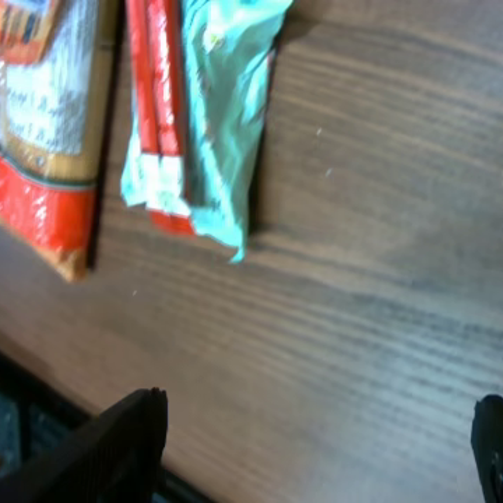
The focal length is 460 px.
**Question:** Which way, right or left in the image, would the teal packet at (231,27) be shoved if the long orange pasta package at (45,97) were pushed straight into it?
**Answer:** Right.

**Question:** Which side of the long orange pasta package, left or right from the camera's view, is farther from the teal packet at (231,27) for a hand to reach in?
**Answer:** Left.

